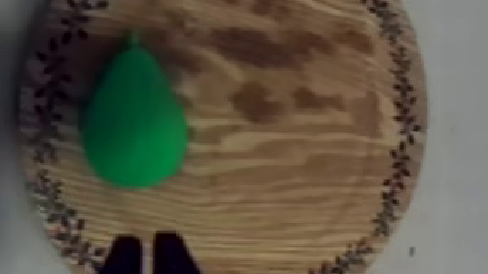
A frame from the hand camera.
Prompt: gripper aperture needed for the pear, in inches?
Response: 2.3 inches.

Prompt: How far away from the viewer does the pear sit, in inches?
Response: 11.9 inches.

